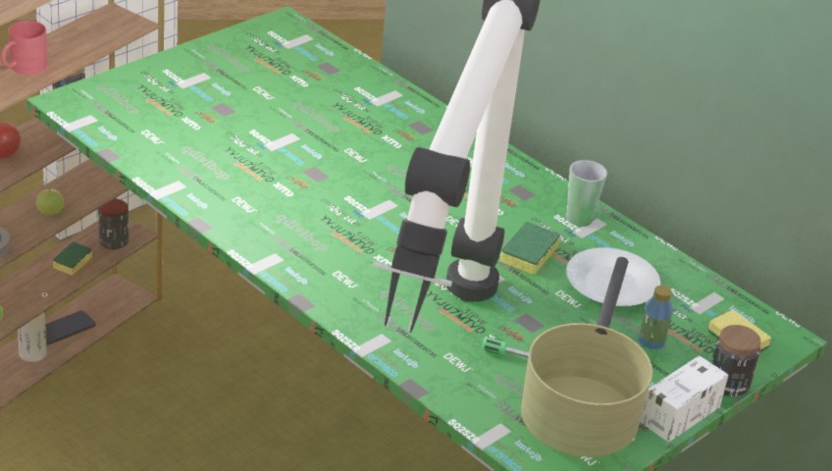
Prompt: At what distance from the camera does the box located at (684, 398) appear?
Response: Roughly 271 centimetres

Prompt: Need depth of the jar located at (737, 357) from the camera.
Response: Roughly 279 centimetres

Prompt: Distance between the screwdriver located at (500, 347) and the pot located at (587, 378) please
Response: Roughly 15 centimetres

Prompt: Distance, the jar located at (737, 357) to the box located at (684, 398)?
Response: Roughly 14 centimetres

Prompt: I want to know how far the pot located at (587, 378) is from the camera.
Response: Roughly 284 centimetres

